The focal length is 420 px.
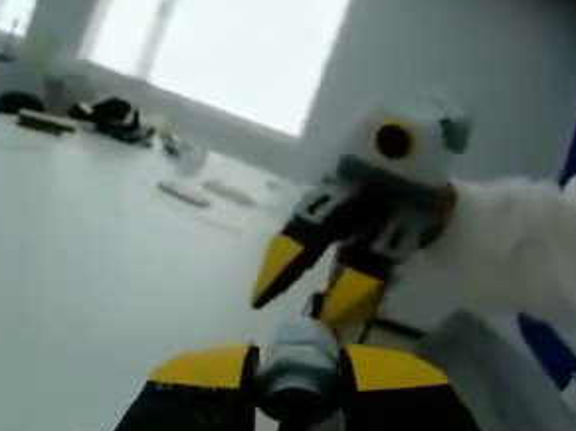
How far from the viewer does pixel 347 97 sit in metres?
2.326

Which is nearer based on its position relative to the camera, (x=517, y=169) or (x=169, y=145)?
(x=169, y=145)

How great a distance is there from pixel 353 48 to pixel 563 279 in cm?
219.7

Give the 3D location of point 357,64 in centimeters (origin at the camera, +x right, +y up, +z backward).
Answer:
(40.0, 86.4, -227.4)

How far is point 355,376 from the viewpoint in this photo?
0.092 m

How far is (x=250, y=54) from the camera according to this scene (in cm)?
237.4

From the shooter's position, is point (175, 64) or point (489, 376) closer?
point (489, 376)

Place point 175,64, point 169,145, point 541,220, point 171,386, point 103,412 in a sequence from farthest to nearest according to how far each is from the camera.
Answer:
point 175,64, point 169,145, point 103,412, point 541,220, point 171,386

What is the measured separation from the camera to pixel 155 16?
240.5 cm

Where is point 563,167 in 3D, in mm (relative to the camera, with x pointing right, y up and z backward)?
(1652, 238, -2122)

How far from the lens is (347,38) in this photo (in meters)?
2.251

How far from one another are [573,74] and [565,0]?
48.3 cm

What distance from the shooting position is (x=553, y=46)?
204.3 cm

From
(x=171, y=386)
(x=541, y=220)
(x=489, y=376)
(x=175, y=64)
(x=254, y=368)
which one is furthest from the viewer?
(x=175, y=64)

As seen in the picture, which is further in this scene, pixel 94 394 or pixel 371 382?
pixel 94 394

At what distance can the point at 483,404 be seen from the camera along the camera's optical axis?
0.865 feet

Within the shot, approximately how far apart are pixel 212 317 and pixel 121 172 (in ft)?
2.279

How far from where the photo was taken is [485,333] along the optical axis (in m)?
0.306

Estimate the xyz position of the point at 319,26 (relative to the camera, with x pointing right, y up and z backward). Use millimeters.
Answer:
(186, 1103, -2279)

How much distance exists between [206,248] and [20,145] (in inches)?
24.80

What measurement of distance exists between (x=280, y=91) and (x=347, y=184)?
87.16 inches

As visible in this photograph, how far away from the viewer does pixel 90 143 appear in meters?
1.316

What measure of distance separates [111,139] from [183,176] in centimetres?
38.7
